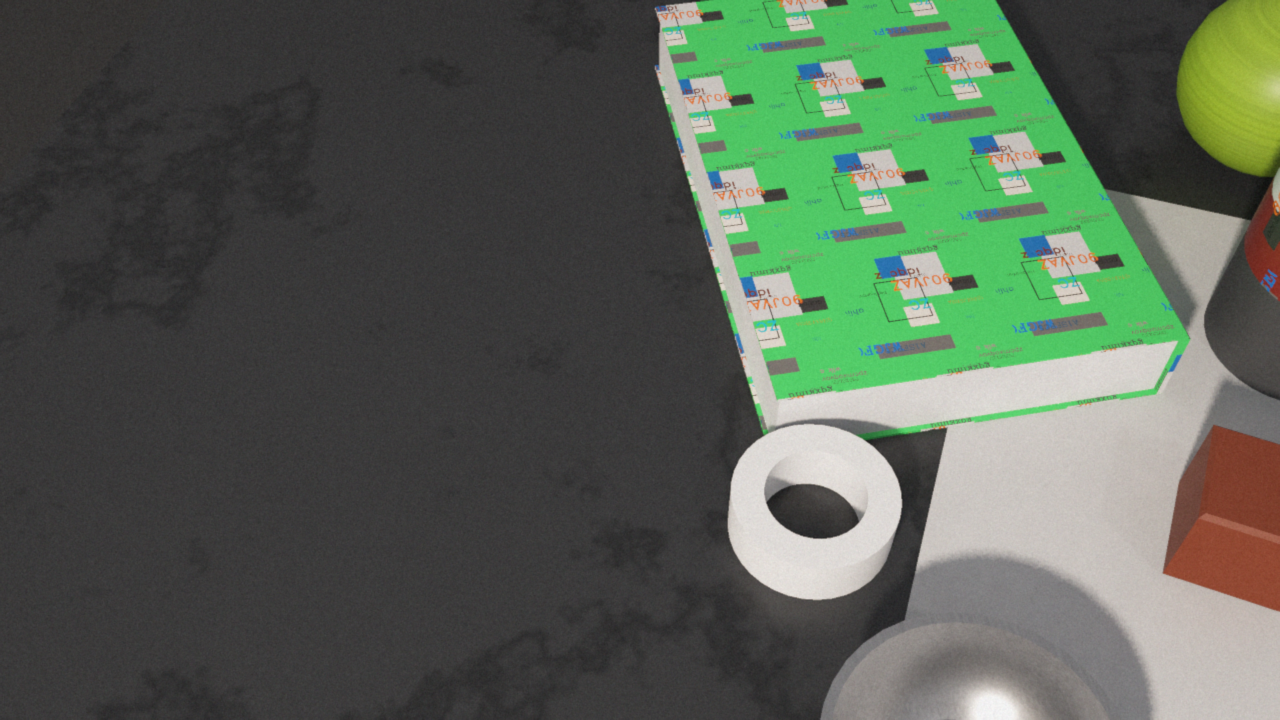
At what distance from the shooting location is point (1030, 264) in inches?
17.30

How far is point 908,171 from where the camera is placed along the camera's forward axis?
1.534 feet

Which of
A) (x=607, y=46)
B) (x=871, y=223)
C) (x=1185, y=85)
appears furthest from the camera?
(x=607, y=46)

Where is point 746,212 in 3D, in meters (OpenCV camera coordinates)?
(0.038, -0.052, 0.455)

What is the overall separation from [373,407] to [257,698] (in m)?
0.11

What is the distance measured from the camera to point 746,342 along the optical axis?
0.45m

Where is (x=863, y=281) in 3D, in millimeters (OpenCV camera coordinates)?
(75, -26, 435)

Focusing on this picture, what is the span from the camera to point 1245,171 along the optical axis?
496mm

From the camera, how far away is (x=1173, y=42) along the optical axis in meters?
0.56

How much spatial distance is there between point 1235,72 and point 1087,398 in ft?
0.45

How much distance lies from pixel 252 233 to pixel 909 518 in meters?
0.27

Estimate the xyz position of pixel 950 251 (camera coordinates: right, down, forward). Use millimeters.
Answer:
(107, -37, 443)

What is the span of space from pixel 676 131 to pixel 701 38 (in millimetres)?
38

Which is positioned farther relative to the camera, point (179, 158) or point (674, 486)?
point (179, 158)

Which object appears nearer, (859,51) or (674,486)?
(674,486)

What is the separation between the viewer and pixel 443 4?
0.58 metres

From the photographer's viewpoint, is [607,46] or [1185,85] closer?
[1185,85]

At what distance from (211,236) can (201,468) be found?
10.7 centimetres

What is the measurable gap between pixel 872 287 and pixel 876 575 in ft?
0.32

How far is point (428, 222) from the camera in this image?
1.627 ft

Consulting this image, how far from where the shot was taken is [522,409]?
44.1cm

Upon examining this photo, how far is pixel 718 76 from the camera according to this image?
0.50 m

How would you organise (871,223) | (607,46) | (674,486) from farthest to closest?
(607,46)
(871,223)
(674,486)
